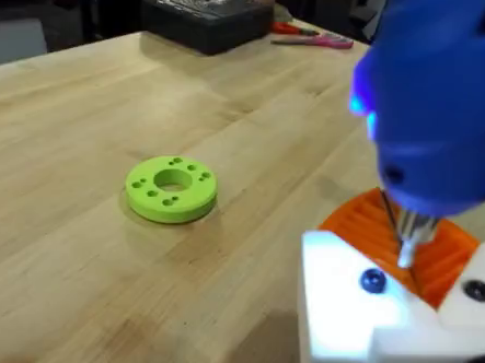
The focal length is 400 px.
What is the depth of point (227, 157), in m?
0.483
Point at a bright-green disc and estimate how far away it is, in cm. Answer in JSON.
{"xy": [170, 183], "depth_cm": 41.8}
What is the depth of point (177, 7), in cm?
71.3
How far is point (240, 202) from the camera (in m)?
0.423
